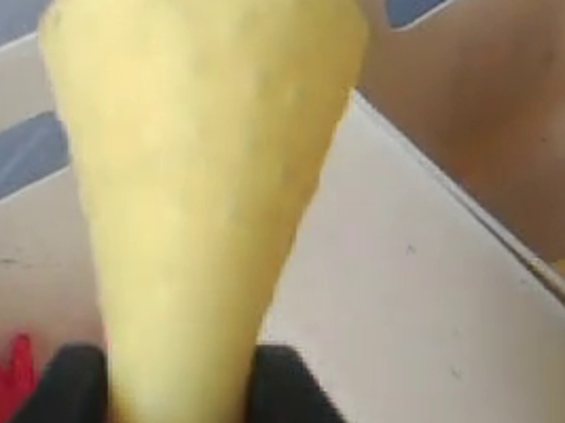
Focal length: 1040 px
Q: Who's closer to the camera, the spot at [508, 41] or the spot at [191, 271]?
Options: the spot at [191, 271] | the spot at [508, 41]
A: the spot at [191, 271]
Q: What's the z-distance of the spot at [485, 388] from the camera?
Options: 0.138 m | 0.253 m | 0.461 m | 0.076 m
A: 0.253 m
Q: How far from the camera would you say the spot at [371, 419] is?
Options: 0.331 m | 1.133 m | 0.179 m | 0.613 m
A: 0.331 m
